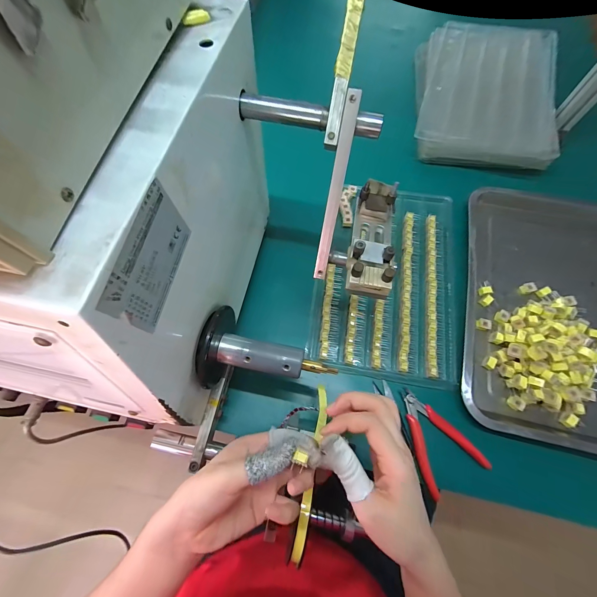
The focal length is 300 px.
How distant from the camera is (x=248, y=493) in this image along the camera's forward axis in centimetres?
26.5

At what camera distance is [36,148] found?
0.128 meters

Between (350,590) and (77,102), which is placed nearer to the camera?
(77,102)

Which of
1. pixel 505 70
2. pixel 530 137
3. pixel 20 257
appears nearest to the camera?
pixel 20 257

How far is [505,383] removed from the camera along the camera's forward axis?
39.8 centimetres

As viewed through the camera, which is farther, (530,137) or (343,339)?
(530,137)

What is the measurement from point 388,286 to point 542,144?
1.409 ft

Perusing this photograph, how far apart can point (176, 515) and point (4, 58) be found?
29.0 cm

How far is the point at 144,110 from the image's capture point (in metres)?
0.186

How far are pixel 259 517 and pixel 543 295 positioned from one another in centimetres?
46.9

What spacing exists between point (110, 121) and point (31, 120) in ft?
0.163

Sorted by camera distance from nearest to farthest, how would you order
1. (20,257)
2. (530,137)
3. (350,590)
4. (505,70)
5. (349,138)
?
(20,257) < (349,138) < (350,590) < (530,137) < (505,70)

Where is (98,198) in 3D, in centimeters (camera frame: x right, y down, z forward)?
(-10.7, -5.3, 15.9)

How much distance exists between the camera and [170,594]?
264 millimetres

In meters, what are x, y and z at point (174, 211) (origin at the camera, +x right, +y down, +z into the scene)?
(-0.081, -0.057, 0.193)

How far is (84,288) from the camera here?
13.8cm

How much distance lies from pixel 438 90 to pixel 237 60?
1.491ft

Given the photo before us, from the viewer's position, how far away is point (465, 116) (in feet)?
1.635

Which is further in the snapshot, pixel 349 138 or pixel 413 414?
pixel 413 414

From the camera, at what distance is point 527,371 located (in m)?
0.381

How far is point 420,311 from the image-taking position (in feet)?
1.435

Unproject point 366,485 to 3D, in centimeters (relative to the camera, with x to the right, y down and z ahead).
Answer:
(5.2, 14.2, 22.6)
